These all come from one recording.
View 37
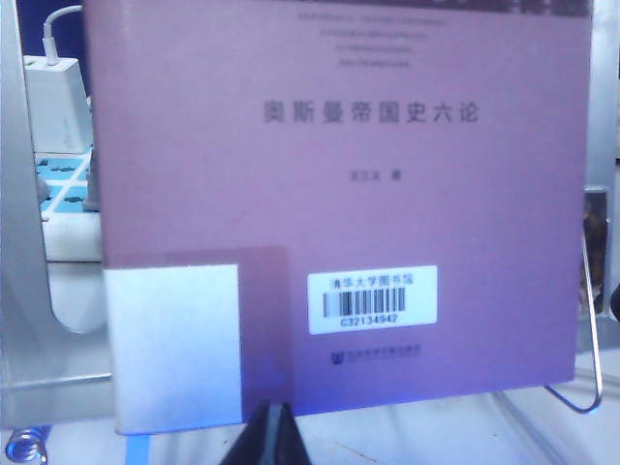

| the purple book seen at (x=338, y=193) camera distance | 13 centimetres. |
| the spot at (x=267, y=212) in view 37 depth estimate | 12 centimetres. |
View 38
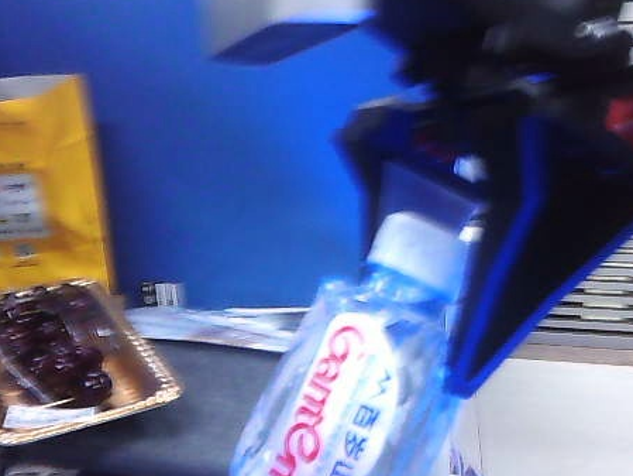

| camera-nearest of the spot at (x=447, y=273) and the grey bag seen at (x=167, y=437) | The spot at (x=447, y=273). |
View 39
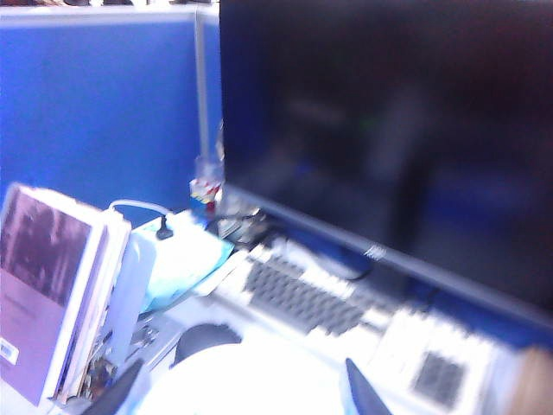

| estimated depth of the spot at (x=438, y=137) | 47 centimetres. |
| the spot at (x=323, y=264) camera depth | 83 centimetres. |
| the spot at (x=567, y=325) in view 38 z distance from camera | 204 centimetres. |
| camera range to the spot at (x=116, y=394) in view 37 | 12 centimetres. |
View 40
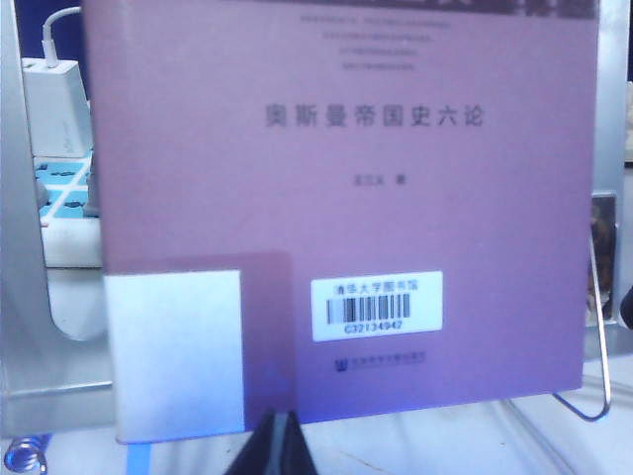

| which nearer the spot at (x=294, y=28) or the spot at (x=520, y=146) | The spot at (x=294, y=28). |
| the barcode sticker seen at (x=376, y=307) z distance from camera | 14 centimetres. |
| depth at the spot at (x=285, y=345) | 13 centimetres. |
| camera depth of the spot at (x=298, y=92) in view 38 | 72 centimetres. |
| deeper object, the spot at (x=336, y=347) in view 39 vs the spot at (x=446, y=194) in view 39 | The spot at (x=336, y=347) in view 39. |
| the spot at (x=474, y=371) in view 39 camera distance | 56 centimetres. |
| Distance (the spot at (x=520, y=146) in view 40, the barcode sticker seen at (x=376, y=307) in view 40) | 7 centimetres. |
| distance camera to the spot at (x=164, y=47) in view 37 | 11 centimetres. |
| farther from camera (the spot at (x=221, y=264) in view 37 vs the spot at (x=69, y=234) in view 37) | The spot at (x=69, y=234) in view 37. |
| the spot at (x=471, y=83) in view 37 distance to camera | 13 centimetres. |
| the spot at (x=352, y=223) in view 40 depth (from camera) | 13 centimetres. |
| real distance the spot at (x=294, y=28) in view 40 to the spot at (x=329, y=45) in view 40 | 1 centimetre. |
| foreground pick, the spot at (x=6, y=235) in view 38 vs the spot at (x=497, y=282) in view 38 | The spot at (x=497, y=282) in view 38. |
